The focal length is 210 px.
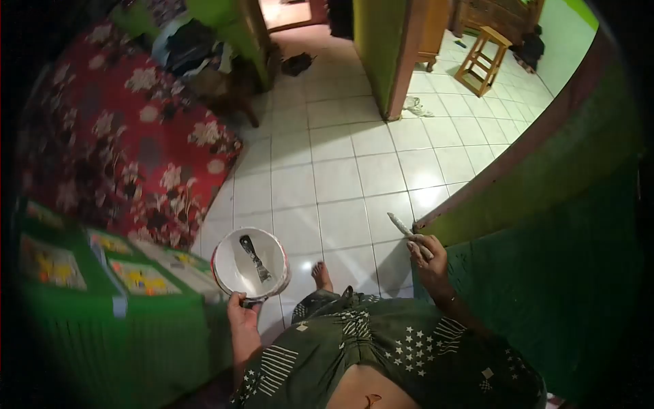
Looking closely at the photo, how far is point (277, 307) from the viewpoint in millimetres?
1083

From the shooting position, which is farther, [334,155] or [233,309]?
[334,155]

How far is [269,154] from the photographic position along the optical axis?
1.411 meters

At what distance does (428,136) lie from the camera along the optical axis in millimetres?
1366

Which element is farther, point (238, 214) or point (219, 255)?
point (238, 214)

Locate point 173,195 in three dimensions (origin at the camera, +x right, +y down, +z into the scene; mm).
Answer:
(-968, -32, 1020)

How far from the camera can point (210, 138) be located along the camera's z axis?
1.152m

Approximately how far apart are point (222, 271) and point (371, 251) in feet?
2.904

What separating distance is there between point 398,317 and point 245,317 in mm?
326

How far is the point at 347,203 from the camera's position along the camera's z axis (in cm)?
128.9

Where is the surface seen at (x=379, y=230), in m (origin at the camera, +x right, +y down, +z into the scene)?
(0.291, 0.178, 1.217)

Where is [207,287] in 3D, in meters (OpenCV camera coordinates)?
(-0.496, 0.348, 0.685)

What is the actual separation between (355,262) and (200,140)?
120.0cm

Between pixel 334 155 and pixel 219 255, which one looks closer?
pixel 219 255

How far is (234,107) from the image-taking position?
138.1 cm

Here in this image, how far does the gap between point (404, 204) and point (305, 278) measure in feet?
2.440

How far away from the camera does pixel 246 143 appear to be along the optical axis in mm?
1449

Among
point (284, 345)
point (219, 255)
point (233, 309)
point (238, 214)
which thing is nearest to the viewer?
point (284, 345)

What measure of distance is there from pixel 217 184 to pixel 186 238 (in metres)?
0.436

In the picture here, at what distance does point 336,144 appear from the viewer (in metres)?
1.409

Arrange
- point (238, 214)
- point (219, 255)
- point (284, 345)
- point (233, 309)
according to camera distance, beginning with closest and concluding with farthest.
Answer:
point (284, 345) → point (233, 309) → point (219, 255) → point (238, 214)

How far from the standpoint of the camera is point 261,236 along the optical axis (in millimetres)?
631

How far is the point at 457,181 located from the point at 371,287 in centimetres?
90.6
